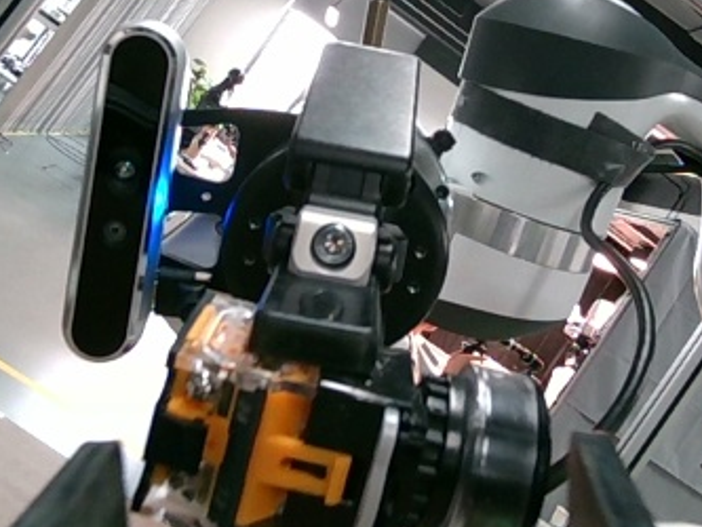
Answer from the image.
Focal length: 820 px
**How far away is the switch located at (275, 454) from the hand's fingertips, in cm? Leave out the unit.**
2.6

